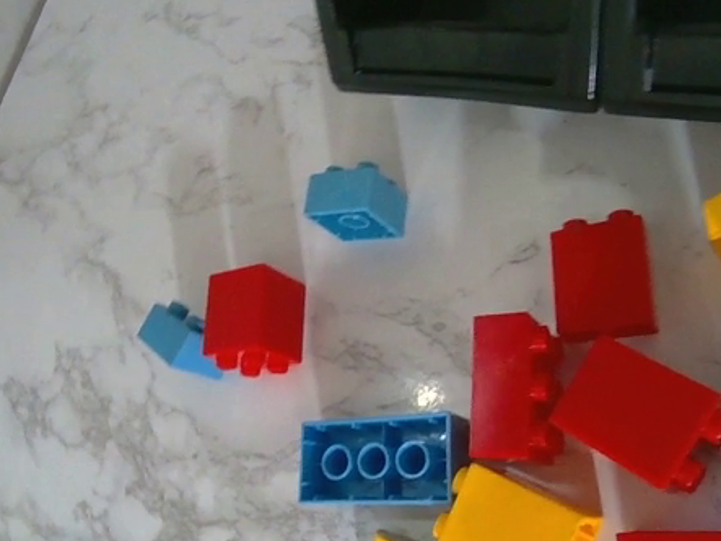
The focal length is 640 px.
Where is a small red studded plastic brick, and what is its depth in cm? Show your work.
Pixel: (642, 413)
Opposite edges: (577, 375), (697, 446)
Apparent span = sqrt((697 - 577)^2 + (446 - 375)^2) = 139 px
Actual span: about 3.9 cm
Depth = focal length * actual span / apparent span = 640 * 3.9 / 139 = 18.0 cm
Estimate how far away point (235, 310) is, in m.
0.276
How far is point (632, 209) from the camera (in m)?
0.233
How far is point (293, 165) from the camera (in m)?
0.324
